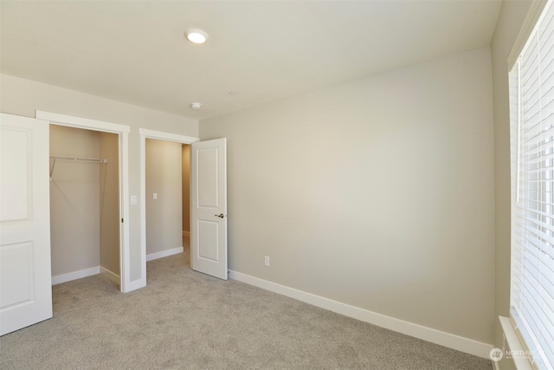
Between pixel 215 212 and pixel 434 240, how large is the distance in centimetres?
277

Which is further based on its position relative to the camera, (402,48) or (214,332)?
(214,332)

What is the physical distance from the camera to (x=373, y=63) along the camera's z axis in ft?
7.43

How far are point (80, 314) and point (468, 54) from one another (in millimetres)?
4409

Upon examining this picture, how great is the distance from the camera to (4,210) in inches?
93.0

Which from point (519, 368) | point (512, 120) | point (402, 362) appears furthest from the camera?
point (402, 362)

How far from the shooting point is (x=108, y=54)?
2062 mm

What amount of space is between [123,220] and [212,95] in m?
1.97

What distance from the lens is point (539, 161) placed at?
1.10 metres

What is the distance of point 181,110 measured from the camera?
3.65 m

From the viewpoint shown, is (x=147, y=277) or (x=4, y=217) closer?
(x=4, y=217)

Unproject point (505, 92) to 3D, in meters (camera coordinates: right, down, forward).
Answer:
(1.39, -0.56, 1.55)

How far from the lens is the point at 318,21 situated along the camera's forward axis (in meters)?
1.68

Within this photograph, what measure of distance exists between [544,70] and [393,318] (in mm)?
2188

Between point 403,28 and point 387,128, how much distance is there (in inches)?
34.0

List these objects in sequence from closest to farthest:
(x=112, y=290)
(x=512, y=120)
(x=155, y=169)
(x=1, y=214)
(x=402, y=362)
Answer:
1. (x=512, y=120)
2. (x=402, y=362)
3. (x=1, y=214)
4. (x=112, y=290)
5. (x=155, y=169)

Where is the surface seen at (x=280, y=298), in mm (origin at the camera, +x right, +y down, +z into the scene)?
(37, 1376, 3092)

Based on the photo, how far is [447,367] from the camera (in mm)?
1896

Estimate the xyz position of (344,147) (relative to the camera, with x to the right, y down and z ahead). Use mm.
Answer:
(701, -389, 2662)

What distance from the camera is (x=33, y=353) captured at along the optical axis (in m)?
2.10

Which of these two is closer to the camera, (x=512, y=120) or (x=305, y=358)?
(x=512, y=120)

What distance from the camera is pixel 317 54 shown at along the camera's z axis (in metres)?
2.11

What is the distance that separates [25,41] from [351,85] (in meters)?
2.72
